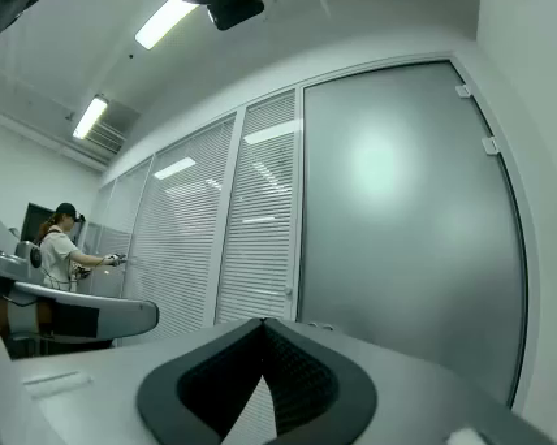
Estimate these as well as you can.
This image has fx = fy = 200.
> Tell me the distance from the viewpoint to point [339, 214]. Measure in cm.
80.8
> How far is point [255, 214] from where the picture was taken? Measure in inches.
39.0
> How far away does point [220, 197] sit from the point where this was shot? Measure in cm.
112.3
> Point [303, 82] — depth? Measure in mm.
1037
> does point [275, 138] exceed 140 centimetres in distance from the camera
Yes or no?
No.
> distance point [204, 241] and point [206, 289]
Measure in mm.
279
